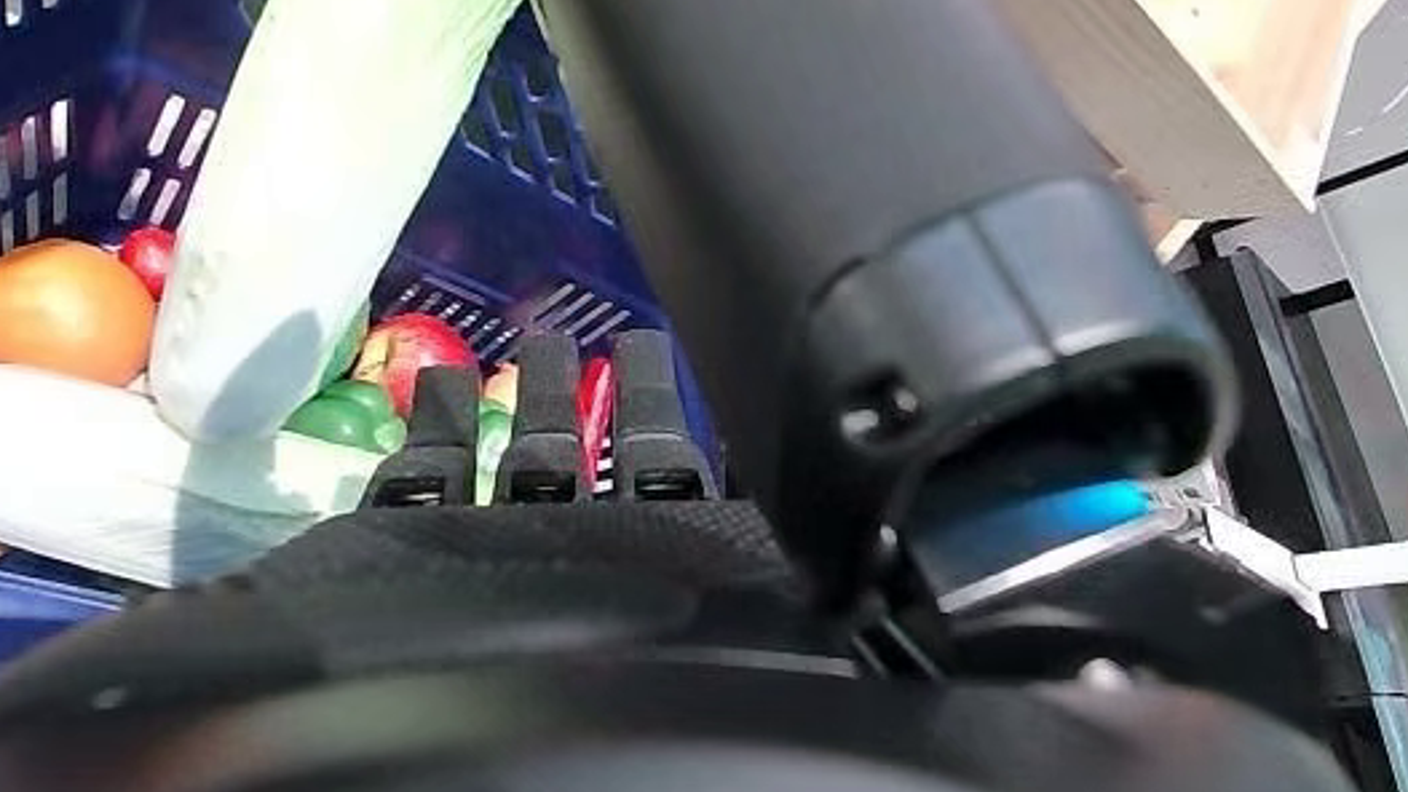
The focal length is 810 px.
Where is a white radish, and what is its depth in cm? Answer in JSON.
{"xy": [73, 469], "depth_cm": 31.3}
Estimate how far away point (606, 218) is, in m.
0.457
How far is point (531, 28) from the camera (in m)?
0.360
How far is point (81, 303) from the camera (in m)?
0.384
